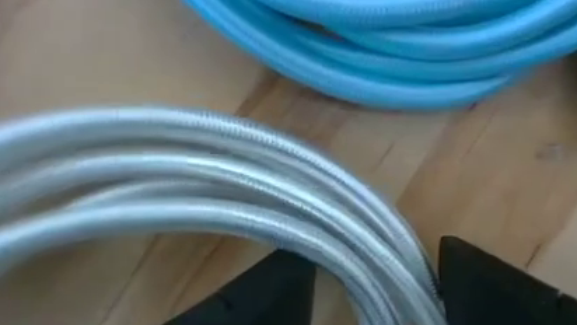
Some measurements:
### What's the camera depth reading for the surface at (x=27, y=238)?
about 0.083m

### depth from camera for the surface at (x=34, y=121)
about 0.083m

### How much distance separates the camera from the surface at (x=367, y=104)?
about 0.086m

### Let me know the depth of the surface at (x=261, y=196).
about 0.088m

### Estimate the distance between the camera and the surface at (x=539, y=286).
about 0.073m

### So how far away from us is the surface at (x=450, y=224) in this picture?
about 0.094m

